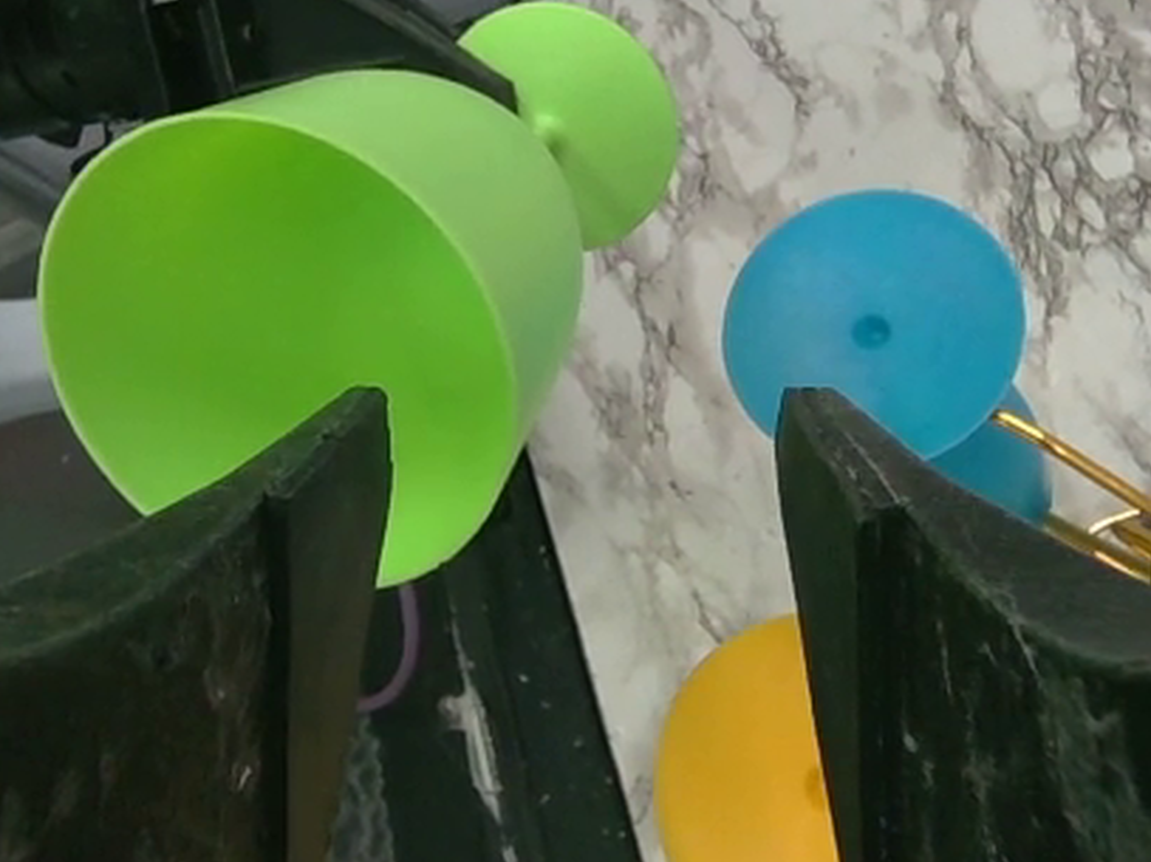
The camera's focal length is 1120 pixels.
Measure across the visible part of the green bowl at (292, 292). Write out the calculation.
Physical size ≈ 8.2 cm
Edge pixels: (53, 226), (552, 374)
Apparent size = √((552 - 53)² + (374 - 226)²) = 520 px
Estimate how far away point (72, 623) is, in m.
0.072
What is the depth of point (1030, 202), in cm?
59.5
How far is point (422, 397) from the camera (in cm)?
21.5
